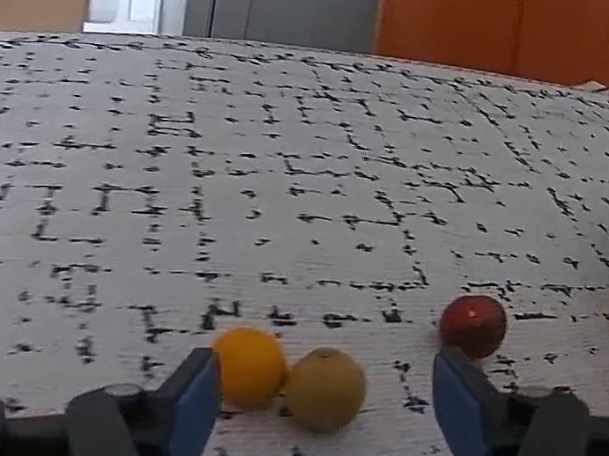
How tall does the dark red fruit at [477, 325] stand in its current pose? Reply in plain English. It's 22 mm tall.
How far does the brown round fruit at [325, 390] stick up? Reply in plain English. It stands 20 mm high.
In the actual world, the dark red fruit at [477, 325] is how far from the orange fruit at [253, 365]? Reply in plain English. I get 83 mm.
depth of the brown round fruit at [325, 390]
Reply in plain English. It's roughly 191 mm from the lens.
